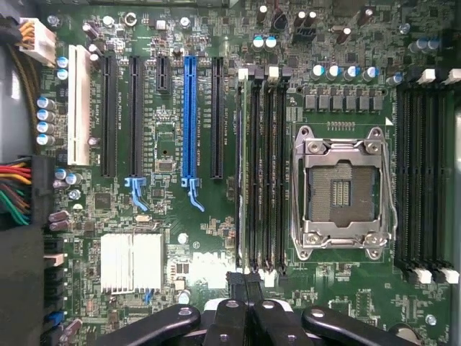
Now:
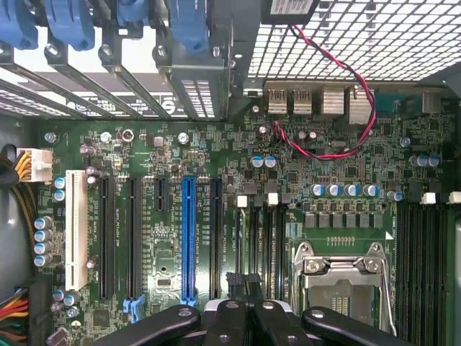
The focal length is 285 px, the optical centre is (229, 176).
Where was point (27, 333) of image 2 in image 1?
[30, 202]
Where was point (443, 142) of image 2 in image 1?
[442, 29]
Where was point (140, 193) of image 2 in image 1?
[143, 76]
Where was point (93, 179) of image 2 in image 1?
[96, 57]
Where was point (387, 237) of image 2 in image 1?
[387, 123]
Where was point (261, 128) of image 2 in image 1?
[262, 8]
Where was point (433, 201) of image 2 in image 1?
[433, 77]
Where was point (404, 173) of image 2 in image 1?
[403, 60]
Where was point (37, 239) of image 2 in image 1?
[40, 117]
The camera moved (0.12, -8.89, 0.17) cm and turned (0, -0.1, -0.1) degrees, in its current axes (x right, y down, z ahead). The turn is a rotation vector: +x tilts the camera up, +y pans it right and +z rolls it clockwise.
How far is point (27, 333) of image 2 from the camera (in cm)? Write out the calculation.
Same point in image 1: (30, 202)
Lens distortion: small
With the camera's turn undone = (30, 202) rotated by (0, 0.1, 0.1) degrees = (31, 202)
Disparity in y = 202 - 333 = -131 px
Pixels from centre = 202 - 176 = 26 px
Depth = (focal length · move down - pixels from centre · move ahead) / disparity = (285 · (-8.89) - 26 · 0.17) / (-131) = (-2533.65 - 4.42) / (-131) = -2538.07 / (-131) = 19.4 cm
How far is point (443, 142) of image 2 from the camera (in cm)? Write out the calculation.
Same point in image 1: (442, 29)
Lens distortion: small
With the camera's turn undone = (442, 29) rotated by (0, 0.1, 0.1) degrees = (443, 29)
Disparity in y = 29 - 142 = -113 px
Pixels from centre = 29 - 176 = -147 px
Depth = (focal length · move down - pixels from centre · move ahead) / disparity = (285 · (-8.89) - (-147) · 0.17) / (-113) = (-2533.65 - (-24.99)) / (-113) = -2508.66 / (-113) = 22.2 cm
